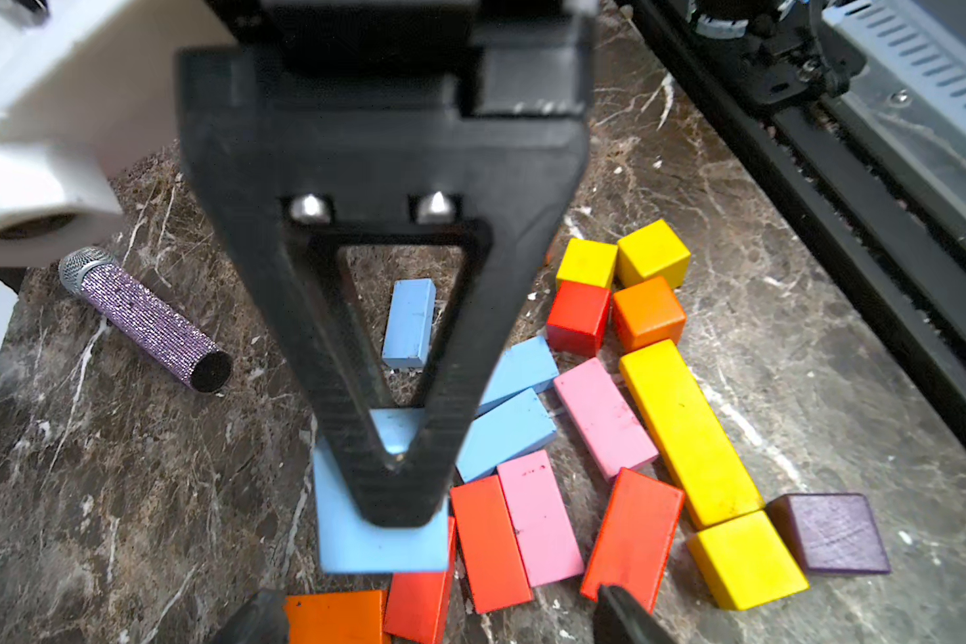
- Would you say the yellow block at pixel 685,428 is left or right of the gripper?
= right
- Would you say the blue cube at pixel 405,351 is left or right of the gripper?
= left
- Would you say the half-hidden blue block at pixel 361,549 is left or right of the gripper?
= left
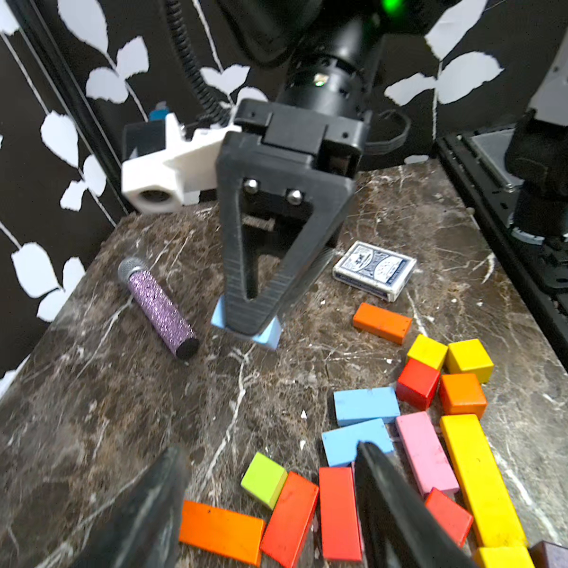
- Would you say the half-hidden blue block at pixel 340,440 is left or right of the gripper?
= right
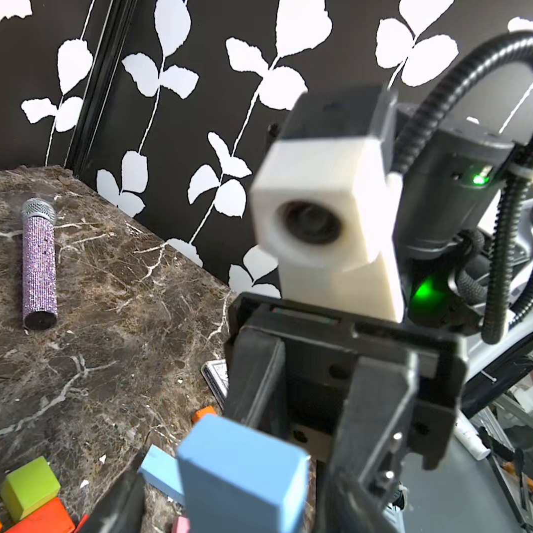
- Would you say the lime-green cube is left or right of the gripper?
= left
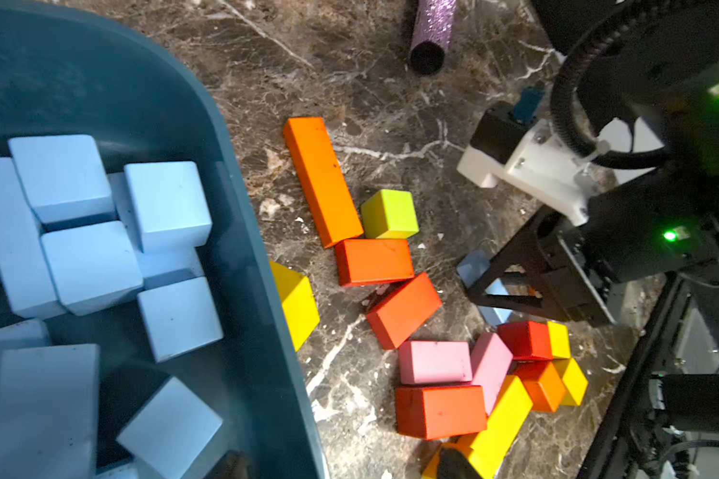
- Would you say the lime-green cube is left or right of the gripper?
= right
